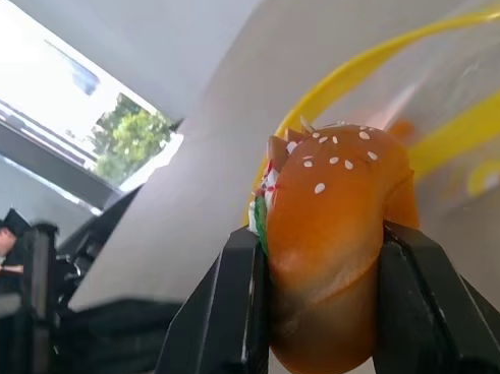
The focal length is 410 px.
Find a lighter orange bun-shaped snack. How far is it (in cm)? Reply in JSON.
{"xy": [337, 180], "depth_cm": 7.7}
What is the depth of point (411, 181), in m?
0.10
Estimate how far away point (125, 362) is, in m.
0.16
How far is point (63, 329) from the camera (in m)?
0.17
